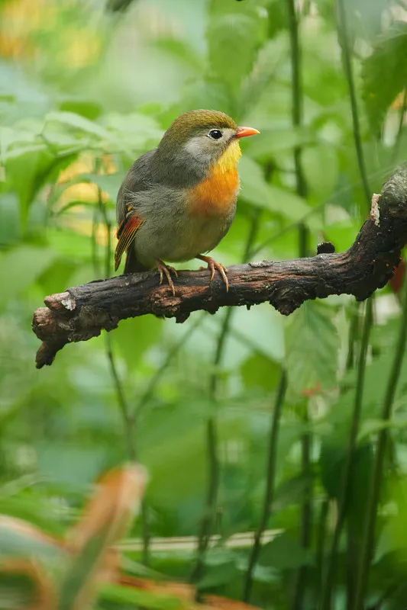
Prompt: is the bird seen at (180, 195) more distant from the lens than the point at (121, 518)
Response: Yes

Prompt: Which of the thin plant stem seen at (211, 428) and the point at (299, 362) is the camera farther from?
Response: The thin plant stem seen at (211, 428)

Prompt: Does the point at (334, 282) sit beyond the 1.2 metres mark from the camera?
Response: No

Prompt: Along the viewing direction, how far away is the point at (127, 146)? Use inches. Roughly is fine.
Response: Around 24 inches

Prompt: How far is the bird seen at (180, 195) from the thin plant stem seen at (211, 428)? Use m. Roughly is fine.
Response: Around 0.15 metres

